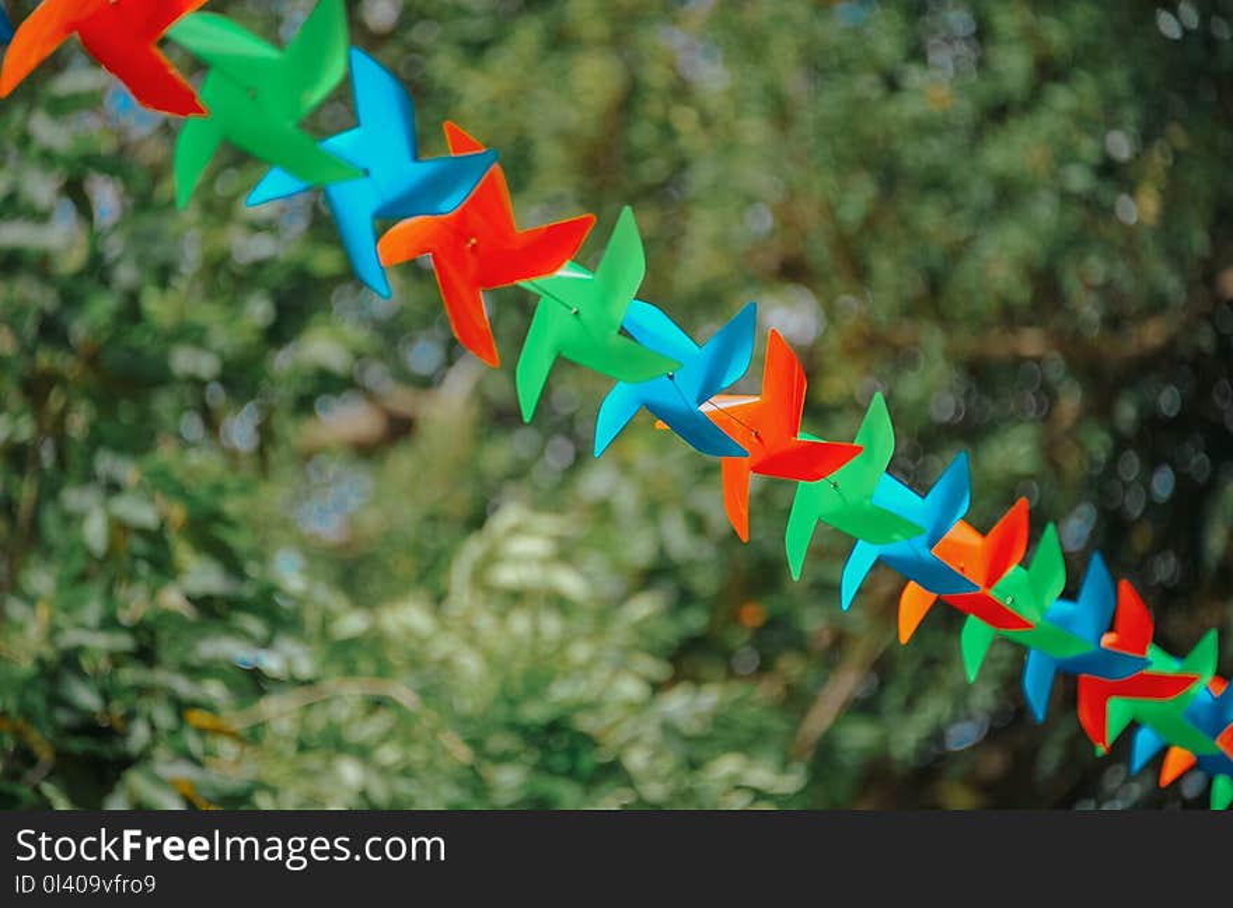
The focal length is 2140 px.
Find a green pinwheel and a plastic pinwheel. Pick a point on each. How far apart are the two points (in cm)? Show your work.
Green pinwheel: pixel (590, 321), depth ≈ 212.4 cm
Plastic pinwheel: pixel (383, 171), depth ≈ 196.4 cm
Gap across the image ≈ 22.7 cm
Depth gap = 212.4 − 196.4 = 16.0 cm
Straight-line distance = √(gap across the image² + depth gap²) = √(22.7² + 16.0²) = 27.8 cm
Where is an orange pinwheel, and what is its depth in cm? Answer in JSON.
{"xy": [481, 248], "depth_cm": 205.4}
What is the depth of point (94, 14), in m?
1.84
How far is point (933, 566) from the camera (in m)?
2.43
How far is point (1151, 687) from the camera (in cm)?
269.1
